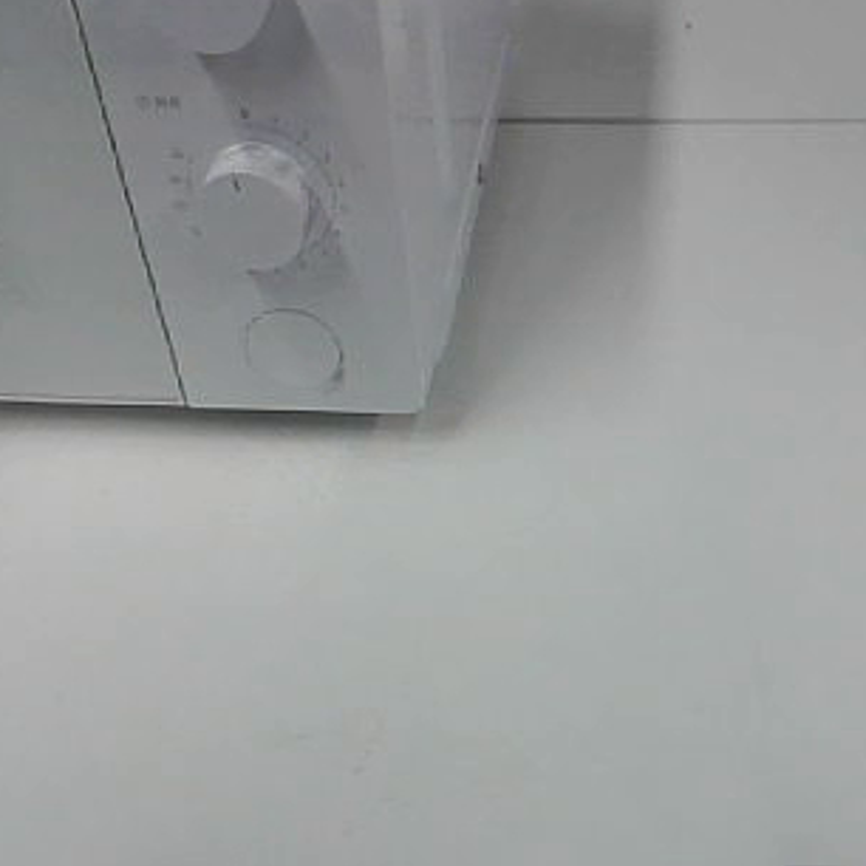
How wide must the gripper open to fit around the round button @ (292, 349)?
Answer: Around 3.3 cm, I'd say.
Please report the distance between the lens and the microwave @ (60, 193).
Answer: The camera is 46.0 cm from the microwave @ (60, 193).
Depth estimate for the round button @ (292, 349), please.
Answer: Depth: 49.7 cm.
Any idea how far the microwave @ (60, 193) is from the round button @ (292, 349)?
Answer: It's about 9.0 cm.
